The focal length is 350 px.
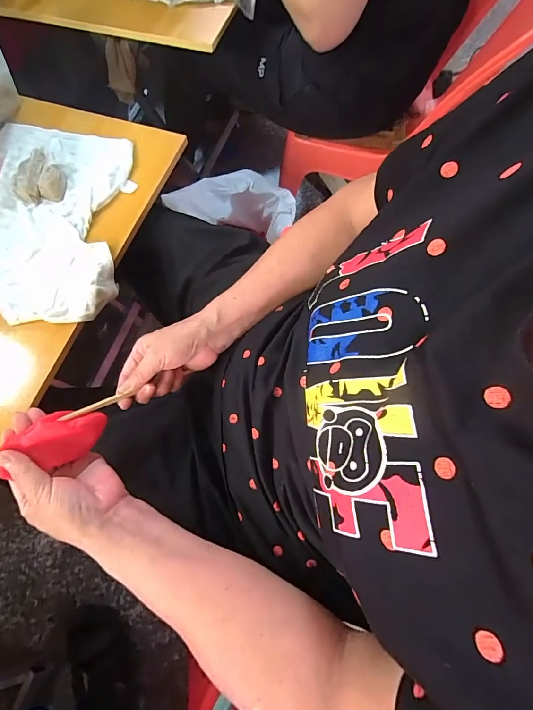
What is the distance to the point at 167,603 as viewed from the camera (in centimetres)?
29.9

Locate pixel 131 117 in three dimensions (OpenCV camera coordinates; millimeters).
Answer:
(-463, -815, 1044)

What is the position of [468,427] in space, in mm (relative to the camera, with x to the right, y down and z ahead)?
(92, 31, 184)

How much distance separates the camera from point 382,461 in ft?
0.698

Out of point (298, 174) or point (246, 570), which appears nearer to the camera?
point (246, 570)

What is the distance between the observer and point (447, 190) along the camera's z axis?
0.227 meters

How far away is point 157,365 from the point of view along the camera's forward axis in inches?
14.60

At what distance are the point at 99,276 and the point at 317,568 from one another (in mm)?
394

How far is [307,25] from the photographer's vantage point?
46.3 centimetres

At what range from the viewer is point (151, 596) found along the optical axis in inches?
11.82

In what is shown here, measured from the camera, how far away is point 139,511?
1.102ft

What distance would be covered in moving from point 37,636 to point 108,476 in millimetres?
651

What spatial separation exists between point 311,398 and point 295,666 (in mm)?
185

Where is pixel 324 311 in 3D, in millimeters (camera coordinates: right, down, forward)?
(43, -37, 277)

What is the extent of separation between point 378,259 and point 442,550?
17.3 cm

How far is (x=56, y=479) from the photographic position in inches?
12.60

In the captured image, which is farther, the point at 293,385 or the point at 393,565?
the point at 293,385

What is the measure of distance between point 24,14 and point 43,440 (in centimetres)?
75.1

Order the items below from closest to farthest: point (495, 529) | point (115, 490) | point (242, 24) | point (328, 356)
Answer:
1. point (495, 529)
2. point (328, 356)
3. point (115, 490)
4. point (242, 24)

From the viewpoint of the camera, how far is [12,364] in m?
0.387

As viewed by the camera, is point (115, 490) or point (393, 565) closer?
point (393, 565)

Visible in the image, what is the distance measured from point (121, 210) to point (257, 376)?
12.25 inches

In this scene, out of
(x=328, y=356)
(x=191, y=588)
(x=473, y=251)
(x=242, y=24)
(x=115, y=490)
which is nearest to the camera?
(x=473, y=251)
